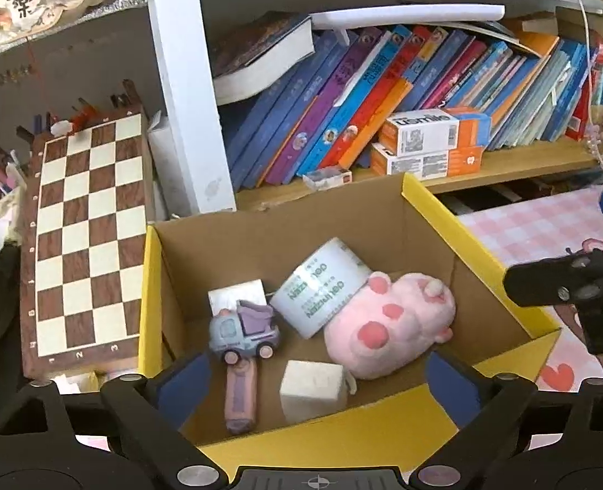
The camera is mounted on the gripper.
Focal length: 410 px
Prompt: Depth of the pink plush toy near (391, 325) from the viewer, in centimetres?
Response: I'd say 29.0 cm.

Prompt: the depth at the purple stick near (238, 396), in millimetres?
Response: 305 mm from the camera.

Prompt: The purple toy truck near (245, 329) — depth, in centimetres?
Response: The camera is 32.9 cm from the purple toy truck near (245, 329).

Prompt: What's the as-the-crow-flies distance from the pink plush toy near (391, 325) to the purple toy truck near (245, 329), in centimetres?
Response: 11.8 cm

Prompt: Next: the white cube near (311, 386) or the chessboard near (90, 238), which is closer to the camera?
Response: The closer one is the white cube.

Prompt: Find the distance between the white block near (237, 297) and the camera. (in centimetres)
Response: Roughly 36.4 cm.

